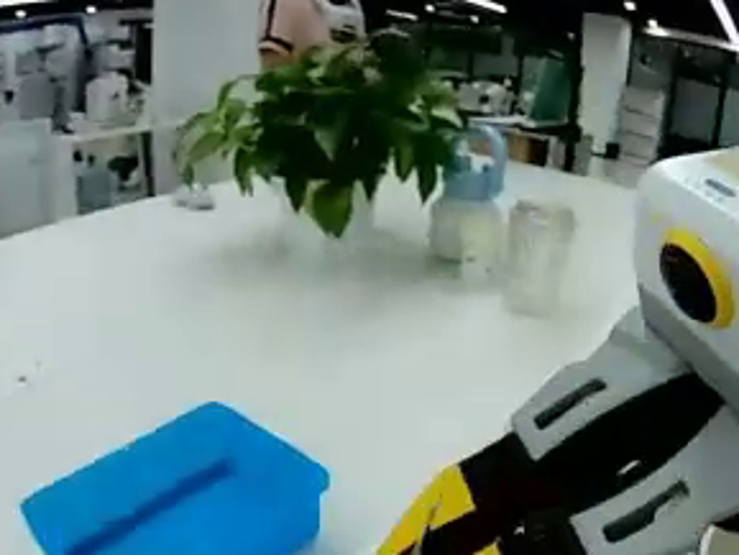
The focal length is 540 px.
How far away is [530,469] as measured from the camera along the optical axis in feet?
0.517

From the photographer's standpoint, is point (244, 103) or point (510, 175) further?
point (510, 175)

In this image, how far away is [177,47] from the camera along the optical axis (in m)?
2.825

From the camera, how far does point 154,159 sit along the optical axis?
302.3 centimetres

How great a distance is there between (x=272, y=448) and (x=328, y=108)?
43.2 centimetres

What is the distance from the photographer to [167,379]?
19.61 inches

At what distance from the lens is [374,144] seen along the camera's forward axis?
26.46 inches

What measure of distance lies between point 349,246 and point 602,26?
552.1cm

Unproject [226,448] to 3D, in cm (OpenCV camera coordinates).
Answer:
(-11.1, 13.1, 39.0)

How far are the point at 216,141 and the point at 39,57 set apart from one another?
4.946 metres

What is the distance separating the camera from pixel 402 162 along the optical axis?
27.11 inches

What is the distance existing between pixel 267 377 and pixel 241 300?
0.182m

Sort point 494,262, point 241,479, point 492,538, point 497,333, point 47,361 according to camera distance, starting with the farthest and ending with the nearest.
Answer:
point 494,262, point 497,333, point 47,361, point 241,479, point 492,538

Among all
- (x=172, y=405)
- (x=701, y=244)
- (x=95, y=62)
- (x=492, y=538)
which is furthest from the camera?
(x=95, y=62)

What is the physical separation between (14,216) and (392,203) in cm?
103.5

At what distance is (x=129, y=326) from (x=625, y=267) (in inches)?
30.36

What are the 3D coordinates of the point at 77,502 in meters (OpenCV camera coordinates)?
(-0.192, 0.144, 0.294)

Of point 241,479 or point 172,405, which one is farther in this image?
point 172,405

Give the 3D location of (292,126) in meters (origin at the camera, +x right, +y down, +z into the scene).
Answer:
(-0.097, -0.193, 0.664)

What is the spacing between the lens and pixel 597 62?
5.102 meters

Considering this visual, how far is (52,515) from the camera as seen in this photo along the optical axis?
278mm

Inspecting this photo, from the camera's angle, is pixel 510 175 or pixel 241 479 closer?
pixel 241 479

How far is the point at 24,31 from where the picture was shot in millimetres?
3979
